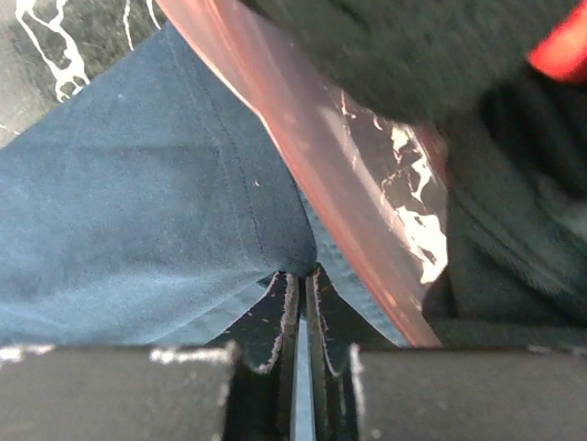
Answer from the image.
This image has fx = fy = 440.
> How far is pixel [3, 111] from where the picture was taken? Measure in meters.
I'd estimate 0.196 m.
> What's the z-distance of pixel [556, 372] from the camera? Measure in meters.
0.032 m from the camera.
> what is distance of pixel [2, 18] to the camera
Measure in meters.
The camera is 0.177 m from pixel [2, 18].
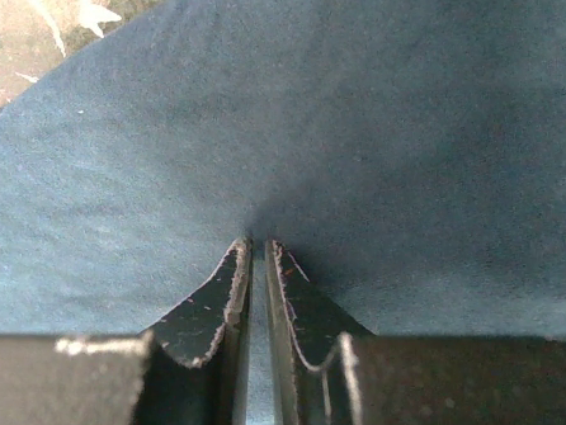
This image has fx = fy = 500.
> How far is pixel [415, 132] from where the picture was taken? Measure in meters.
I'd estimate 0.120 m.
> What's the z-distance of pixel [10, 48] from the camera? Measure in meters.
0.156 m from the camera.
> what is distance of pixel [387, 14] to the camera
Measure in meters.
The camera is 0.111 m from pixel [387, 14].
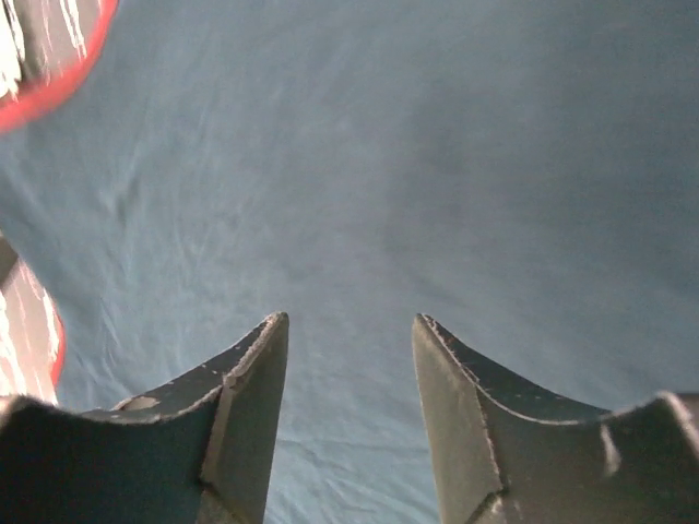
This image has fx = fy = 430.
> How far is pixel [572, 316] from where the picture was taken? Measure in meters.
I'd estimate 0.199 m.
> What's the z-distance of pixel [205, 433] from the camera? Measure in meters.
0.069 m from the camera.
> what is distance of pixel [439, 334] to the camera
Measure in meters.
The camera is 0.118 m from pixel [439, 334].
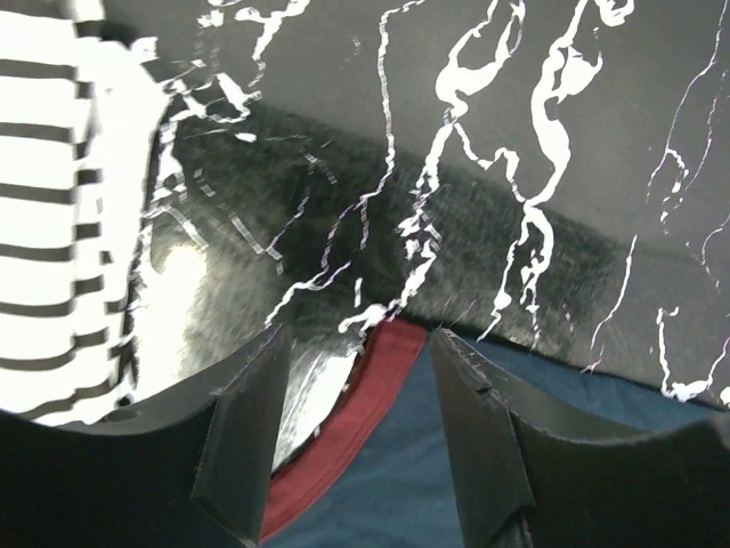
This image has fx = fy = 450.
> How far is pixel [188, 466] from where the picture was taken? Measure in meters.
I'd estimate 0.066 m.
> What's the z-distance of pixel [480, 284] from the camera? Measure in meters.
0.191 m from the camera.
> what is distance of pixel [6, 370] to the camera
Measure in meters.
The camera is 0.144 m from pixel [6, 370].
